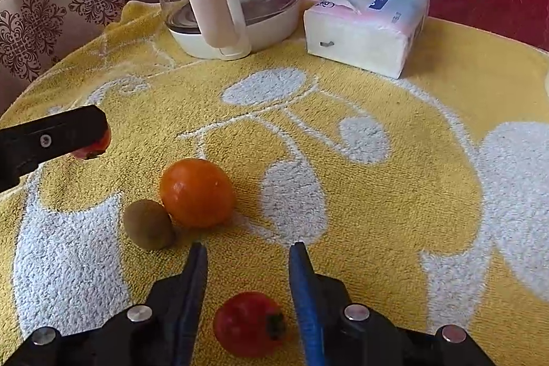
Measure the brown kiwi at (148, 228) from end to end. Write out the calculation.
Real size ≈ 2.9 cm
Edge pixels: (136, 201), (159, 250)
Apparent size = √((159 - 136)² + (250 - 201)²) = 54 px
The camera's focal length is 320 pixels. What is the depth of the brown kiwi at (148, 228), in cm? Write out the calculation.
Depth = focal length · real size / apparent size = 320 · 2.9 / 54 = 17.2 cm
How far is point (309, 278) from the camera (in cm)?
9.3
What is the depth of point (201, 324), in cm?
14.0
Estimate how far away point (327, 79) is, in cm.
25.4
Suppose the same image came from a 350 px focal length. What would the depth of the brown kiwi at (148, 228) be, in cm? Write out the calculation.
Depth = focal length · real size / apparent size = 350 · 2.9 / 54 = 18.8 cm
